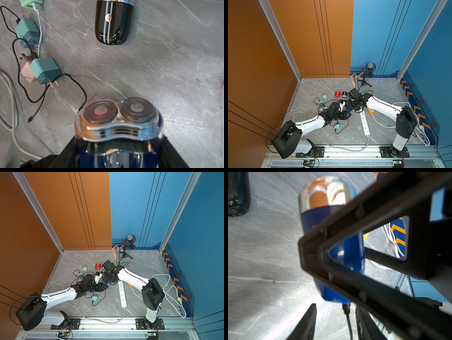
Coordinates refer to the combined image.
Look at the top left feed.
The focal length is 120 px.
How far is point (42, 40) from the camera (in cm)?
27.1
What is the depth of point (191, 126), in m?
0.176
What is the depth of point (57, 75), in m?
0.250
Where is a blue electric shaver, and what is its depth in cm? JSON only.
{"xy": [118, 119], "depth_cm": 6.9}
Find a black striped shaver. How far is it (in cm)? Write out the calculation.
Location: (113, 21)
Endpoints: (95, 15), (131, 18)
Apparent size = sqrt((131 - 95)^2 + (18 - 15)^2) = 36 px
Real size: about 5.2 cm
Depth = focal length * real size / apparent size = 120 * 5.2 / 36 = 17.3 cm
